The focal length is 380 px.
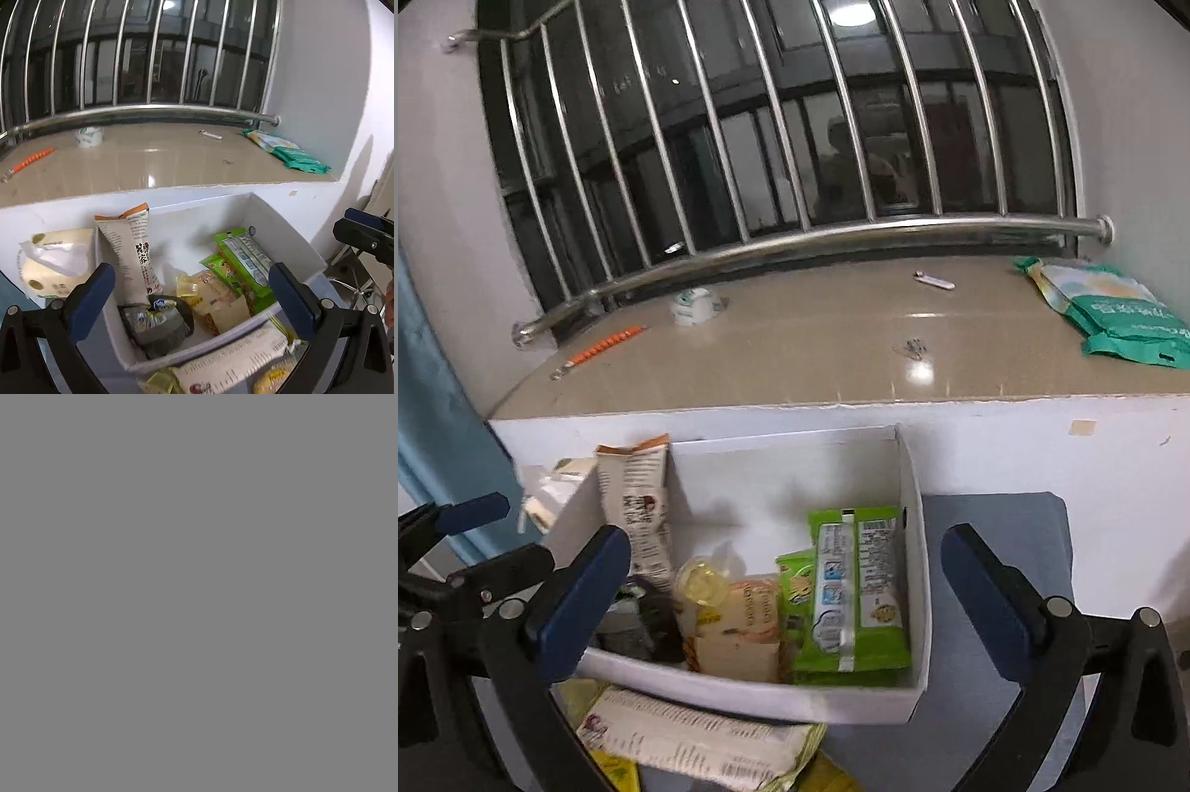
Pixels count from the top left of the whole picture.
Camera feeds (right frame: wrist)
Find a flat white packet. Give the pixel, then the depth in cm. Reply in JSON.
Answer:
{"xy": [691, 738], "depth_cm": 16.5}

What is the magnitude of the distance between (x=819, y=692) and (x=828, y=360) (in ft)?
1.085

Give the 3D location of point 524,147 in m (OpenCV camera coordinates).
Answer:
(-0.642, -0.625, 0.582)

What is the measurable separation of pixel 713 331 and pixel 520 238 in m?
0.591

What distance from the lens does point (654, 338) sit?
2.048 feet

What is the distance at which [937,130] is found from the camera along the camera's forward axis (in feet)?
1.764

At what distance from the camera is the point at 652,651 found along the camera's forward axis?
23.6cm

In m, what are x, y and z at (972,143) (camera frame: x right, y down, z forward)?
(0.336, -0.479, 0.526)

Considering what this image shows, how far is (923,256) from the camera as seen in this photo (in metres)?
0.740

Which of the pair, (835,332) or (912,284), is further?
(912,284)

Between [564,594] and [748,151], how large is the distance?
80.6 centimetres

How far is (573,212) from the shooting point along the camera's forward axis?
0.775 m

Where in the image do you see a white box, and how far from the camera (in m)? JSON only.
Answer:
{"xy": [789, 476], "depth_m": 0.328}

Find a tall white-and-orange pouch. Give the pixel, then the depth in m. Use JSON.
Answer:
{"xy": [640, 506], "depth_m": 0.300}

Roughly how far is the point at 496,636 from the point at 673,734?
0.219 metres

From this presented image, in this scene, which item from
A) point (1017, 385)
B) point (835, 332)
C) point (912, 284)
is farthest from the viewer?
point (912, 284)

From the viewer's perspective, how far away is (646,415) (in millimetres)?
400

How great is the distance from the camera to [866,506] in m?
0.331

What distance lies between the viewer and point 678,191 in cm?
67.4

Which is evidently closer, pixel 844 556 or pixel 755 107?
pixel 844 556

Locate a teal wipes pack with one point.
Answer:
(1124, 318)
